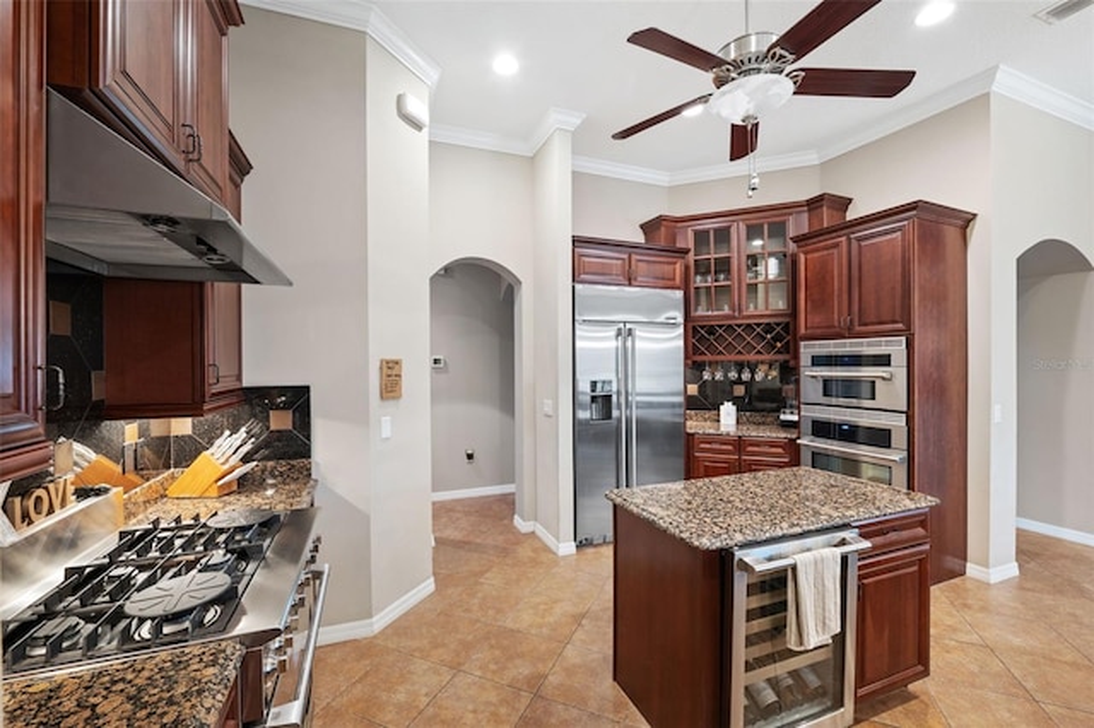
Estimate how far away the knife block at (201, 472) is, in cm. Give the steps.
Edges: (208, 452), (179, 499)
Physical size ≈ 24.0 cm
Apparent size = sqrt((208 - 179)^2 + (499 - 452)^2) = 55 px
Focal length ≈ 480 px
Distance from the camera = focal length * physical size / apparent size = 480 * 24.0 / 55 = 209.5 cm
